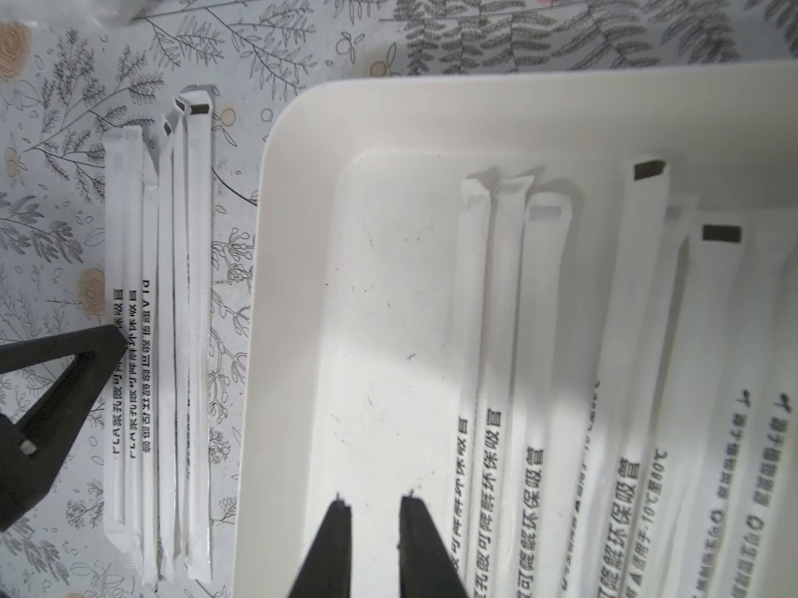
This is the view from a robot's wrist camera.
<question>My camera shows the white storage box at column 774, row 133; should I move up or down in this frame to point straight at it? Answer in a sentence.</question>
<answer>It's up.</answer>
<question>How far is the white storage box at column 774, row 133 displaced sideways from the gripper fingers? Tell me briefly.</question>
<answer>Roughly 4.2 inches right.</answer>
<question>How far to go forward till I'm level with the white storage box at column 774, row 133? Answer in a sentence.</question>
<answer>It's 1.9 inches.</answer>
